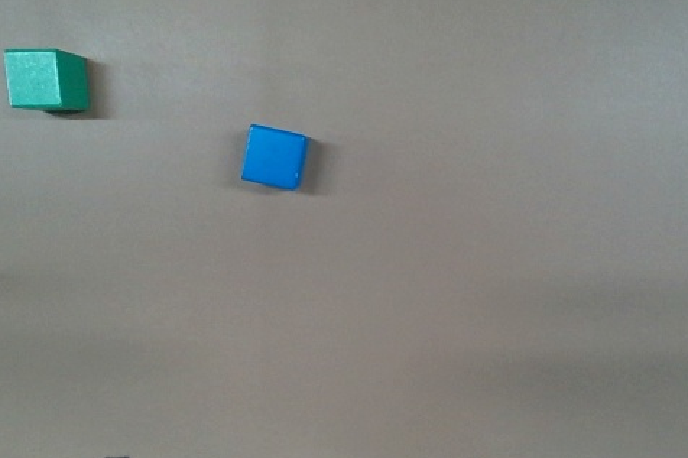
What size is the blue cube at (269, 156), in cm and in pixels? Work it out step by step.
Actual span ≈ 5.1 cm
Opposite edges: (246, 151), (302, 163)
Span in pixels = √((302 - 246)² + (163 - 151)²) = 57 px
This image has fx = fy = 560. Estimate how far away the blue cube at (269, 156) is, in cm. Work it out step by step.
Depth = focal length × actual span / span in pixels = 560 × 5.1 / 57 = 50.1 cm
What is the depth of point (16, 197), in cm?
56.9
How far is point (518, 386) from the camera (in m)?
0.582
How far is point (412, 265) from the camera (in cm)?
56.1
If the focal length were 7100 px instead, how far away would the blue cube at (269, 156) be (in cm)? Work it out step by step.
Depth = focal length × actual span / span in pixels = 7100 × 5.1 / 57 = 635.3 cm
